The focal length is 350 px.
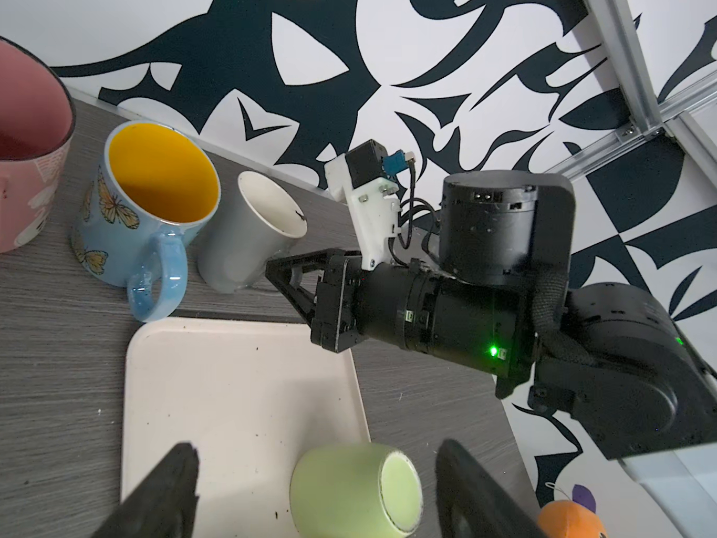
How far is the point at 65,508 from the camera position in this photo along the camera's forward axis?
21.0 cm

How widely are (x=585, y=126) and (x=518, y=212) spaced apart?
0.67 metres

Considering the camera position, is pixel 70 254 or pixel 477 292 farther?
pixel 70 254

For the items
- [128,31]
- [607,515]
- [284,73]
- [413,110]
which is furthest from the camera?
[607,515]

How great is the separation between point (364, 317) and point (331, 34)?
32.5cm

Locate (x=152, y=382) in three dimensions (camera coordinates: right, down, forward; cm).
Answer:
(-17.4, 8.9, 27.5)

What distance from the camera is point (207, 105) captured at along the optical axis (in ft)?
1.37

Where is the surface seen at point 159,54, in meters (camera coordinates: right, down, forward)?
(-0.214, -0.216, 0.350)

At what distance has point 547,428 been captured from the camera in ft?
2.53

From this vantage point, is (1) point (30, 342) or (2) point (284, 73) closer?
(1) point (30, 342)

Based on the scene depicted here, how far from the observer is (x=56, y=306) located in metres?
0.24

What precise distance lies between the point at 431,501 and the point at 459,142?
534 mm

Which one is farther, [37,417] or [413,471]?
[413,471]

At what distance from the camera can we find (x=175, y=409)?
11.10 inches

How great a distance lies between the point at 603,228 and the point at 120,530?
87.9 cm

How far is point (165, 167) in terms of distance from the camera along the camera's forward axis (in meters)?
0.27

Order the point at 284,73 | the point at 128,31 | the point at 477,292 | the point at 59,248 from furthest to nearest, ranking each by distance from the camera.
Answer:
the point at 284,73 → the point at 128,31 → the point at 59,248 → the point at 477,292

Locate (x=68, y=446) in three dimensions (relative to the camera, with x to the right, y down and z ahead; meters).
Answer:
(-0.203, 0.117, 0.221)

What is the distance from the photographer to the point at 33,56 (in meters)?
0.19

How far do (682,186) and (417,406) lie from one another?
591 mm

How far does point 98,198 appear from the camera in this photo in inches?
8.62

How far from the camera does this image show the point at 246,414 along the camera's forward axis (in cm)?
33.3

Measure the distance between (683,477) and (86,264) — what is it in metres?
0.40
